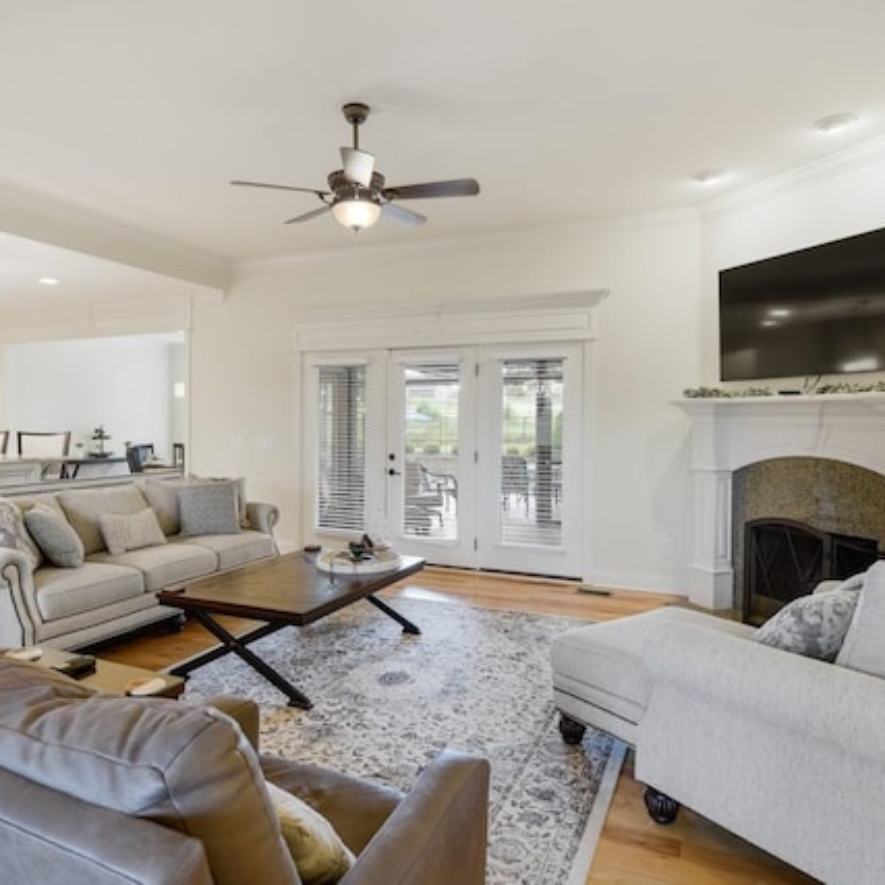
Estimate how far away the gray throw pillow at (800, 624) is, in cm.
194.8
